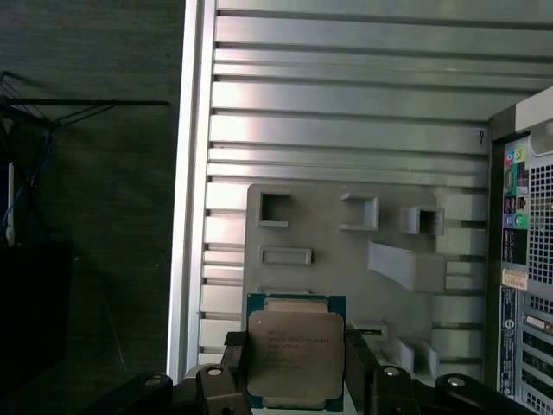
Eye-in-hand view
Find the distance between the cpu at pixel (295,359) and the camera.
Estimated at 0.151 m.
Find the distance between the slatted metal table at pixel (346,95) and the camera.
Estimated at 0.405 m.
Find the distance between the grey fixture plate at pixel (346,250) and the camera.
Estimated at 0.393 m.
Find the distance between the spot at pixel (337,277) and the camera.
Estimated at 0.392 m.
